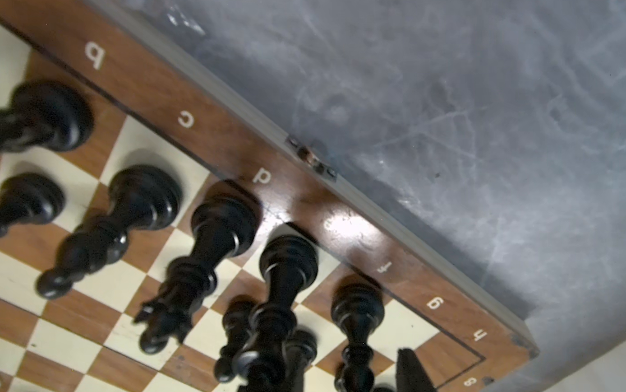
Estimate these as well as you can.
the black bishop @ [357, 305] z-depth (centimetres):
10.6
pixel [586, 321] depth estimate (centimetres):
12.5
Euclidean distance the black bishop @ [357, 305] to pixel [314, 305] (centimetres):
2.0
